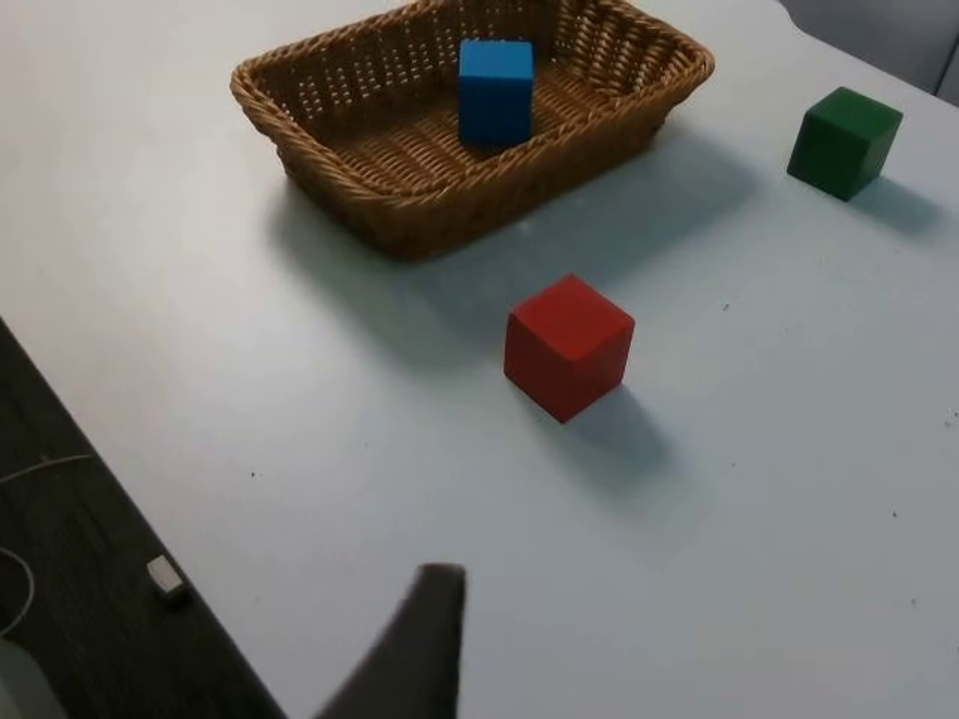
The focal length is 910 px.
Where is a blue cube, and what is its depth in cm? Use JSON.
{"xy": [495, 68], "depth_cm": 62.4}
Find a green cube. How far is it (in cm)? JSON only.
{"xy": [844, 143], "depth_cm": 62.3}
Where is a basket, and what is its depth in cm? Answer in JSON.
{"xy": [354, 101], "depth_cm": 66.3}
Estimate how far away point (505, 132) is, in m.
0.65
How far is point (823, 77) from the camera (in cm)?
75.8
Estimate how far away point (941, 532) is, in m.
0.46
